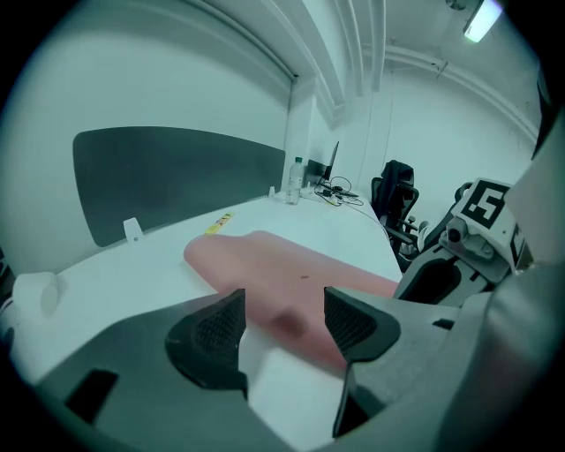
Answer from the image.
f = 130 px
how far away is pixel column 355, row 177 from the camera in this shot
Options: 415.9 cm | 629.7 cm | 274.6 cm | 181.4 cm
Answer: 181.4 cm
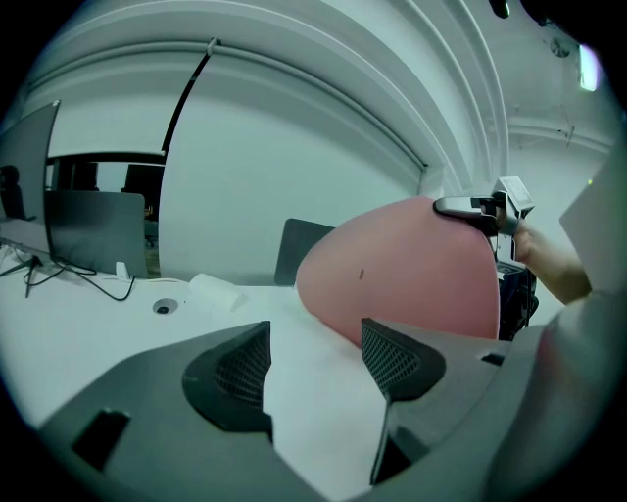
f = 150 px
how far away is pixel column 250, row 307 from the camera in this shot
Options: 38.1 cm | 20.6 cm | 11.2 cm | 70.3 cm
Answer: 38.1 cm
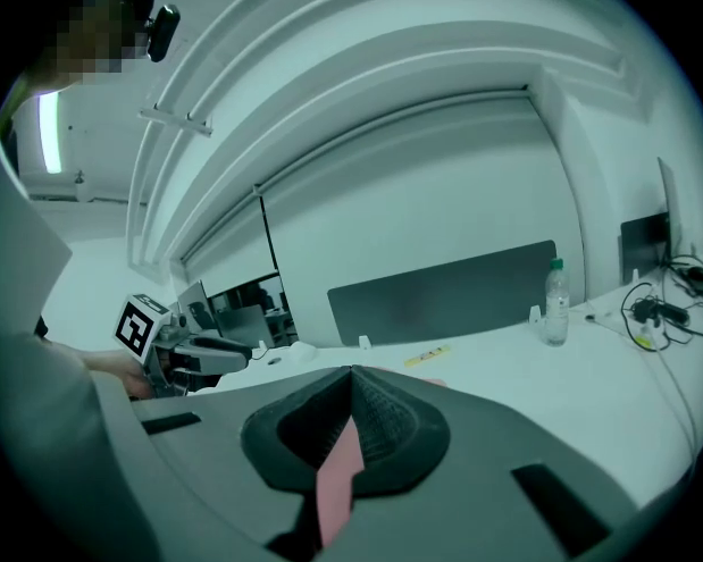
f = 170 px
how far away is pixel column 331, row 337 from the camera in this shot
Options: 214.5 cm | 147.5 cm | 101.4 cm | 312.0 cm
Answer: 101.4 cm
